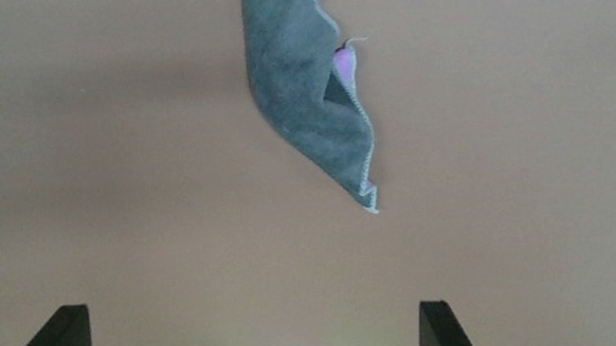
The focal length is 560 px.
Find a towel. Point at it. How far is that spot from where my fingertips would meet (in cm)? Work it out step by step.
Where the fingertips would meet: pixel (257, 309), depth ≈ 16.4 cm
Towel: pixel (301, 71), depth ≈ 51.8 cm
Forward = object depth - fingertip depth = 51.8 - 16.4 = 35.4 cm
Right of the fingertips ≈ 1.7 cm
Down from the fingertips ≈ -9.2 cm
Straight-line distance = √(forward² + right² + down²) = √(35.4² + 1.7² + (-9.2)²) = 36.6 cm
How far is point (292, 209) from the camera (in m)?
0.603
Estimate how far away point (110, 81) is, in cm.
53.9
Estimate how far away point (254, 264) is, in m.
0.628
